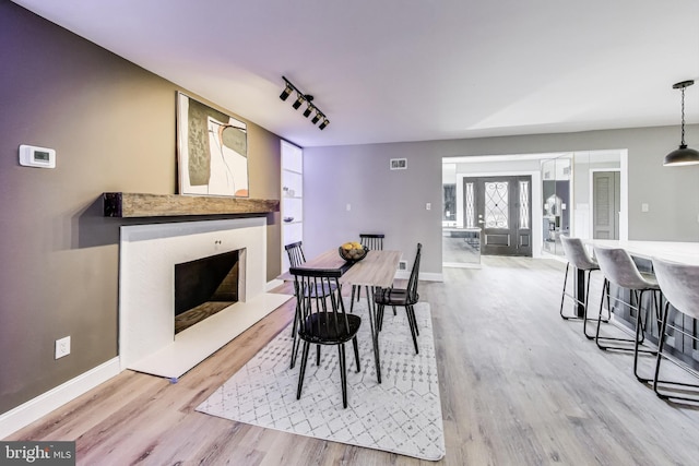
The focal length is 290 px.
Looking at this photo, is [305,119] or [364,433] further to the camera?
[305,119]

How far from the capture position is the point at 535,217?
6.96 meters

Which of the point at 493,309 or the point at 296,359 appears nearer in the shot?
the point at 296,359

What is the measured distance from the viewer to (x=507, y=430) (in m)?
1.62

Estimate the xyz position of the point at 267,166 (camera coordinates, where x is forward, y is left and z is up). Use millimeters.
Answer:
(4273, 1216, 982)

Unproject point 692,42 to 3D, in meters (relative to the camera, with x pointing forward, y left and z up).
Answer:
(2.06, -2.44, 1.36)

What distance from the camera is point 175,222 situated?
266 cm

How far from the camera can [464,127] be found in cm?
412

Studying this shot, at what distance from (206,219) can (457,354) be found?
2.78 metres

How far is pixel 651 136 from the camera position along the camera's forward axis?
4.12 meters

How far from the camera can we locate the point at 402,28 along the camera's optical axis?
6.30ft

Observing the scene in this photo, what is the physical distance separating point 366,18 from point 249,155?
2.50m

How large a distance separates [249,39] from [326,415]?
253 centimetres

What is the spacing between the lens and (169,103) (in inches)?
104

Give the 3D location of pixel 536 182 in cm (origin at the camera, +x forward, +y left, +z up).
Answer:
(692, -447, 120)

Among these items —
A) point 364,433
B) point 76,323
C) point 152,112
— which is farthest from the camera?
point 152,112

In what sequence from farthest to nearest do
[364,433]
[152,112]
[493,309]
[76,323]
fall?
[493,309]
[152,112]
[76,323]
[364,433]

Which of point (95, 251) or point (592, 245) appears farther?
point (592, 245)

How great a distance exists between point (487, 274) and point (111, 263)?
5457 mm

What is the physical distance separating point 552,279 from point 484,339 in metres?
3.08

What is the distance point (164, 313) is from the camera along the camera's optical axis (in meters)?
2.54

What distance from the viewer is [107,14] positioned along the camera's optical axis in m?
1.76

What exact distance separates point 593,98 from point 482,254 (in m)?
4.77
